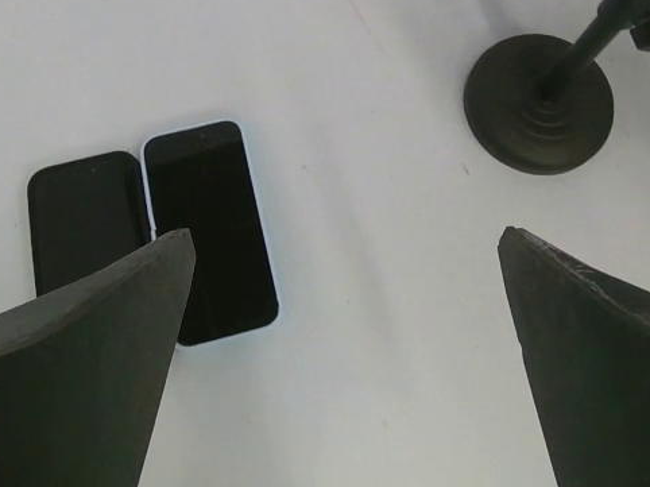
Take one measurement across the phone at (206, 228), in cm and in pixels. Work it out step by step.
Real size ~ 14.5 cm
Edges: (185, 129), (230, 335)
Size in the image = sqrt((230 - 185)**2 + (335 - 129)**2) = 211 px
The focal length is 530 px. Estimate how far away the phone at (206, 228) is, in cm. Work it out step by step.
Depth = focal length * real size / size in the image = 530 * 14.5 / 211 = 36.4 cm
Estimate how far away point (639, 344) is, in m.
0.07
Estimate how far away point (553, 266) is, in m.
0.11
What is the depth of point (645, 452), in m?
0.07
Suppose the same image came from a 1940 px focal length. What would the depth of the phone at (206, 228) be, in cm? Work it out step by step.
Depth = focal length * real size / size in the image = 1940 * 14.5 / 211 = 133.3 cm
